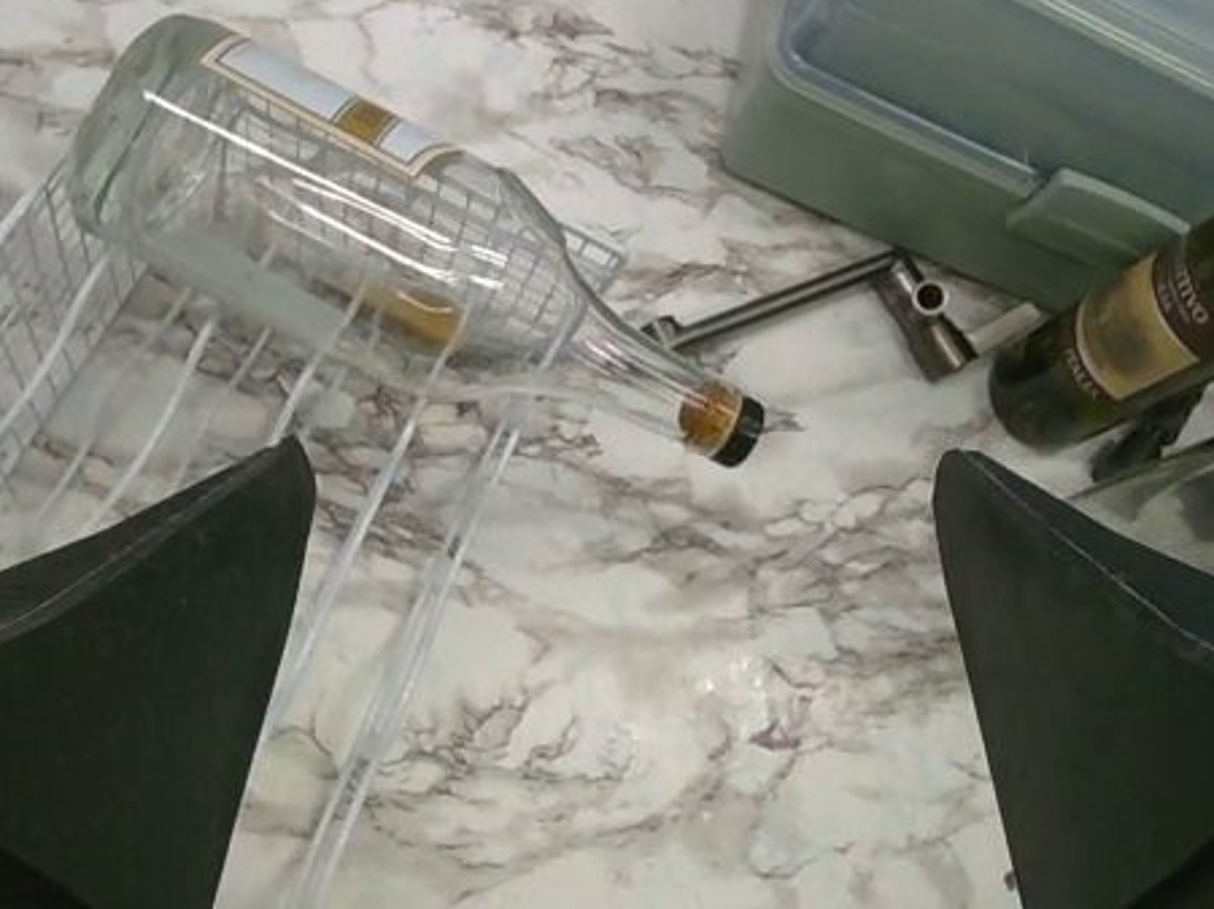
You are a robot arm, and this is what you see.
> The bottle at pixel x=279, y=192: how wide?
0.087 m.
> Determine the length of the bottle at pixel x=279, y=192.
0.253 m.
